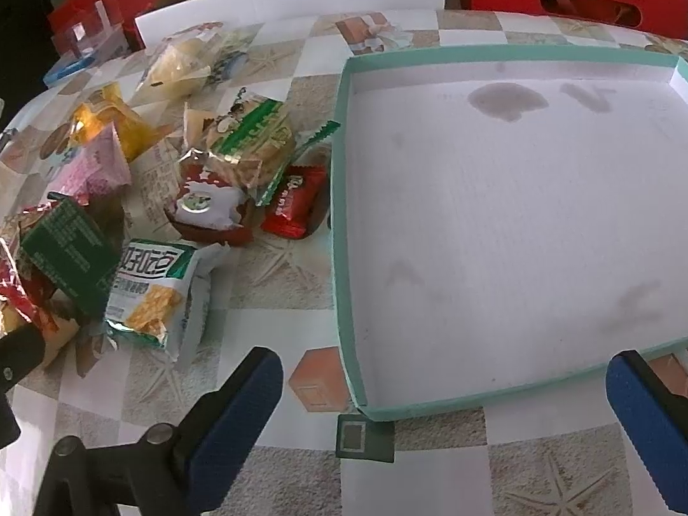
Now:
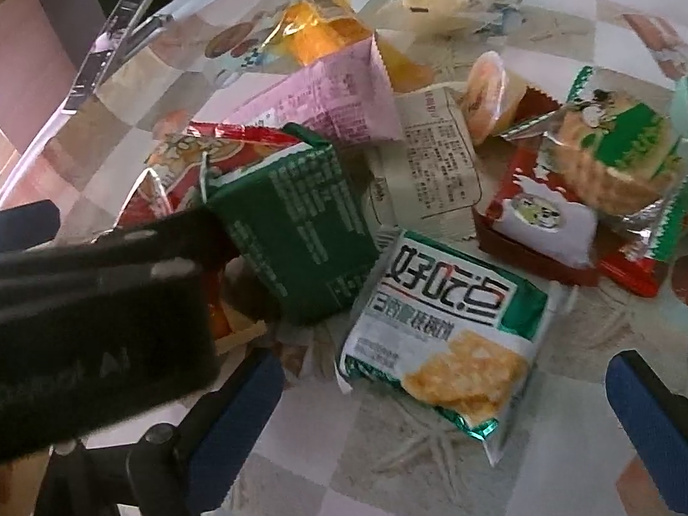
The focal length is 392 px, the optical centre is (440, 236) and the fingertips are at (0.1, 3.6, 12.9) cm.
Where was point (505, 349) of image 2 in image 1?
[167, 288]
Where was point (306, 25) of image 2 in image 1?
[86, 120]
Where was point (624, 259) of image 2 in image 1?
[276, 216]
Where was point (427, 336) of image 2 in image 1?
[136, 294]
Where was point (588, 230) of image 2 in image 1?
[231, 202]
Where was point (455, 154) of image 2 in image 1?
[168, 182]
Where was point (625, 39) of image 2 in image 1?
[330, 44]
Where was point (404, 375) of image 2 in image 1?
[125, 320]
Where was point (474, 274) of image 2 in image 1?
[161, 251]
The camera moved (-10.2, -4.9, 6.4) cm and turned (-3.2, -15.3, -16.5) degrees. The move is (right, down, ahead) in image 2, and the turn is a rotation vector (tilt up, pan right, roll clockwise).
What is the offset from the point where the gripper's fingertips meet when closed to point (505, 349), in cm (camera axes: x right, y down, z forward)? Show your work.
Match in image 1: (167, 288)
Lens distortion: too large to triangulate
Depth by eye: about 11.1 cm
Right of the camera = (x - centre x) * depth / focal length = (505 - 440) * 11.1 / 392 = 1.8 cm
Down from the camera = (y - centre y) * depth / focal length = (349 - 236) * 11.1 / 392 = 3.2 cm
Offset = (right, down, depth) - fingertips = (1.8, 3.2, 11.1) - (0.1, 3.6, 12.9) = (1.7, -0.4, -1.8) cm
If I closed now, would that point be between the fingertips? yes
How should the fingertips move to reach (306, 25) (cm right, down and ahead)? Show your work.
Match in image 1: (86, 120)
Lens distortion: too large to triangulate
Depth by eye: about 19.1 cm
Right of the camera: about -7.7 cm
Down from the camera: about -12.1 cm
Offset = (right, down, depth) - fingertips = (-7.7, -12.1, 19.1) - (0.1, 3.6, 12.9) = (-7.8, -15.7, 6.2) cm
If I closed now, would that point be between the fingertips? no
